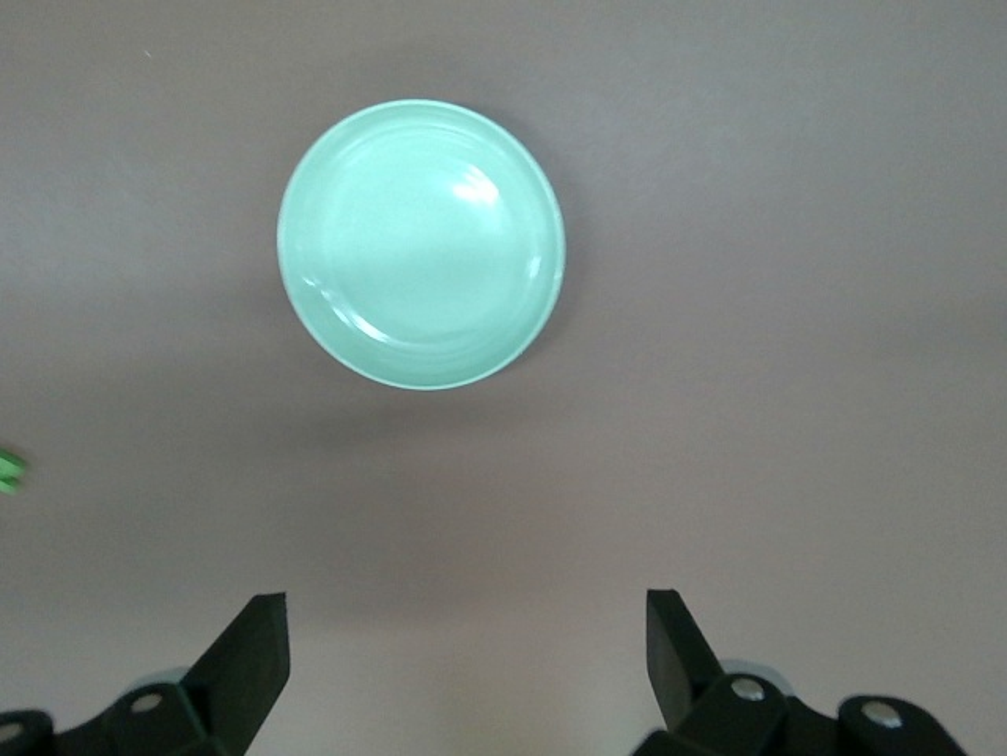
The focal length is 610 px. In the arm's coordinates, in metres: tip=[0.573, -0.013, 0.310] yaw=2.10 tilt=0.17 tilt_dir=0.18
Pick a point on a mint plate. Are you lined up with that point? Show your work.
Mint plate: pixel (420, 246)
Where the gripper would land: (510, 356)
Gap right in the picture: about -0.065 m
Gap up in the picture: about 0.077 m
Picture right, in the arm's axes = (cos(yaw), sin(yaw)) = (cos(2.10), sin(2.10)) = (-0.505, 0.863)
Picture up, in the arm's axes = (-sin(yaw), cos(yaw)) = (-0.863, -0.505)
Move = gap right * picture right + gap up * picture up = -0.065 * (-0.505, 0.863) + 0.077 * (-0.863, -0.505) = (-0.034, -0.095) m
Goal = tip + move = (0.573, -0.013) + (-0.034, -0.095) = (0.539, -0.108) m
Length of the move = sqrt((-0.034)^2 + (-0.095)^2) = 0.101 m
Lined up (within 0.02 m)? 0.101 >= 0.02, so no
